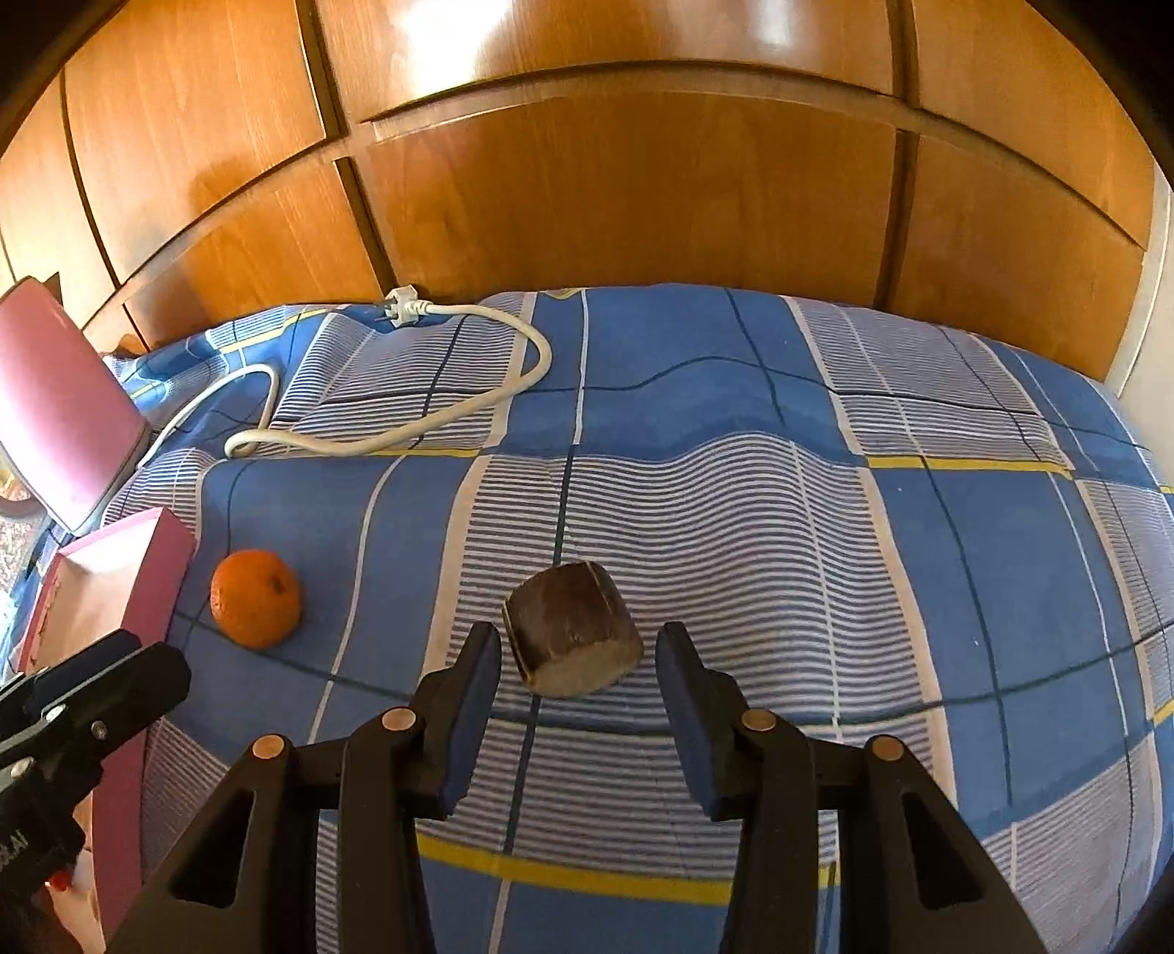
> Compared to the orange at 254,597, does the cut cylinder at 577,641 lie to the left or the right in this wrist-camera image?
right
> In this gripper camera view, is the cut cylinder at 577,641 narrow enough to fit between fingers that open to 5 cm? Return a boolean.
true
